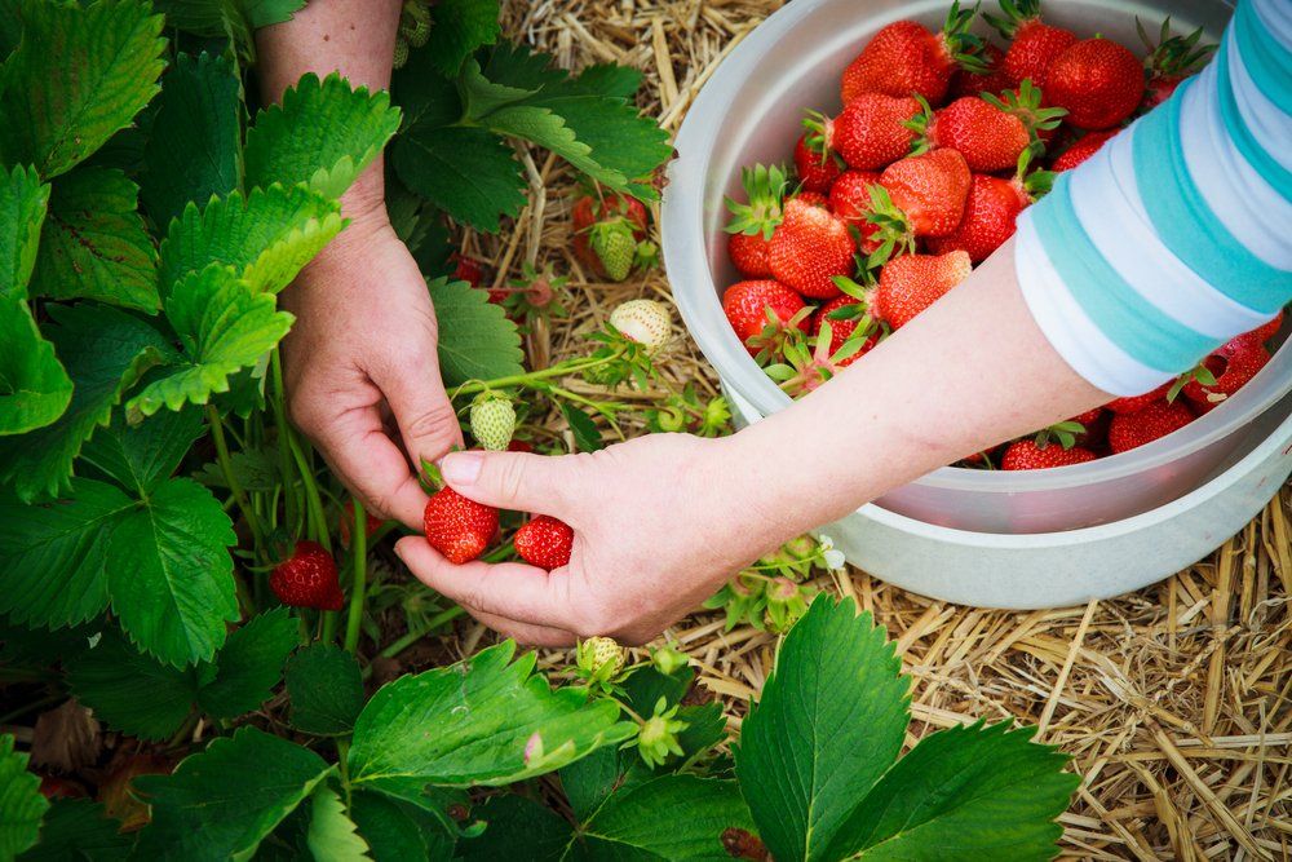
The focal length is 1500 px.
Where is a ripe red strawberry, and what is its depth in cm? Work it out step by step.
Pixel: (756, 220)
Endpoints: (746, 277), (766, 167)
Size in the image = √((766 − 746)² + (277 − 167)²) = 112 px
Physical size ≈ 3.6 cm
Distance = focal length × physical size ÷ size in the image = 1500 × 3.6 ÷ 112 = 48.2 cm
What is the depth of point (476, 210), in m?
0.481
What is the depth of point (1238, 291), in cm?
31.7
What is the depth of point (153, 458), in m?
0.370
